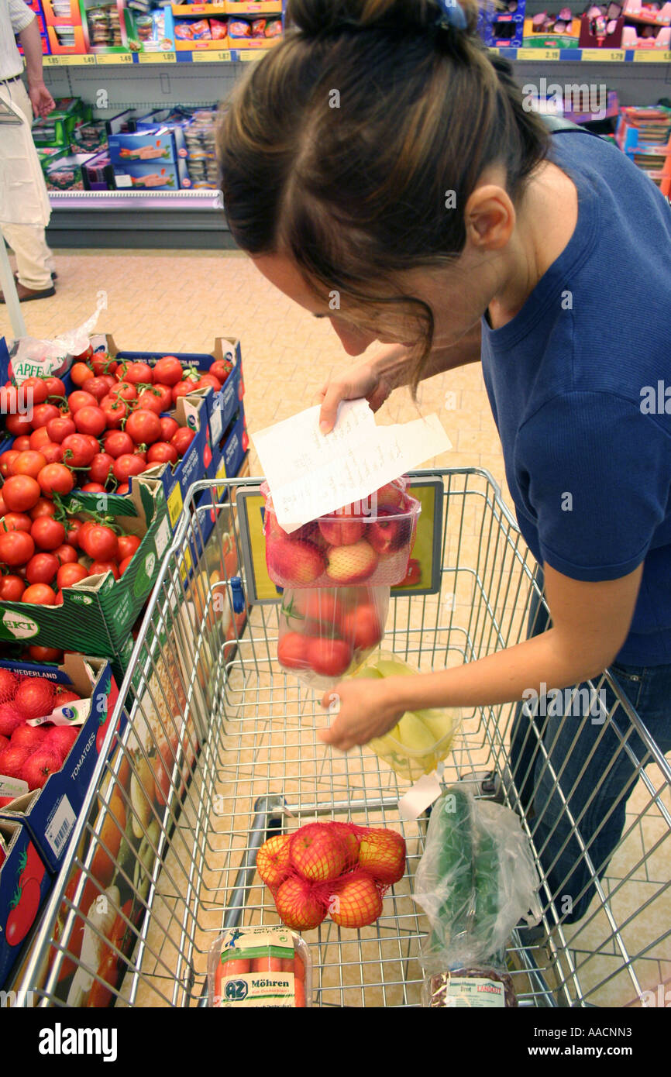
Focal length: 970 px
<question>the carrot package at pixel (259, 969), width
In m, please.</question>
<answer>0.123 m</answer>
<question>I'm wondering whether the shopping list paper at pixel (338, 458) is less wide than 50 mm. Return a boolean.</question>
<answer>false</answer>
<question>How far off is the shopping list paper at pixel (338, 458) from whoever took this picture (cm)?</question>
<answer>113.4 cm</answer>
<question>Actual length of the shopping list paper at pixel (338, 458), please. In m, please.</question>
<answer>0.212 m</answer>
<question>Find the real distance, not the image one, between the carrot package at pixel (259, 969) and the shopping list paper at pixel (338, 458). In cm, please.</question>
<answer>61.1 cm</answer>
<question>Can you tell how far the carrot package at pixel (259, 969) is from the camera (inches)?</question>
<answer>45.2 in</answer>
